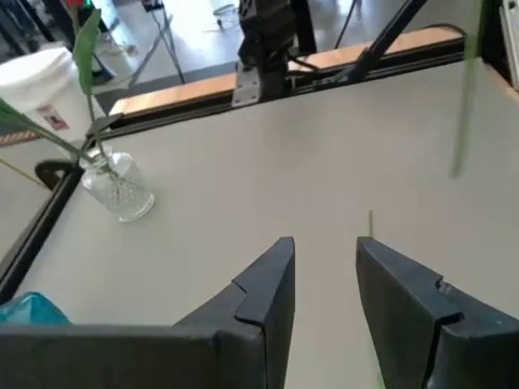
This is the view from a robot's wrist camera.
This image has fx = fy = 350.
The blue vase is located 32.3 centimetres from the end effector's fingertips.
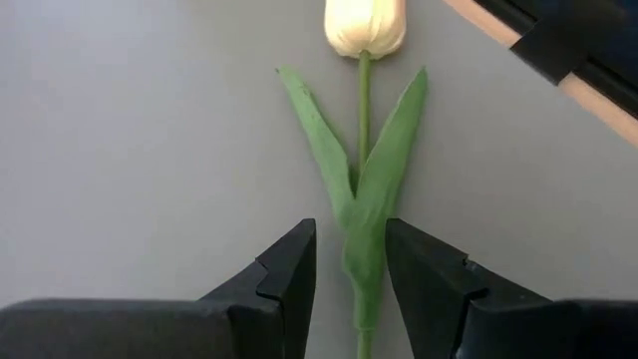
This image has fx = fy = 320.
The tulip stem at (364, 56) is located 7.8 centimetres from the end effector's fingertips.
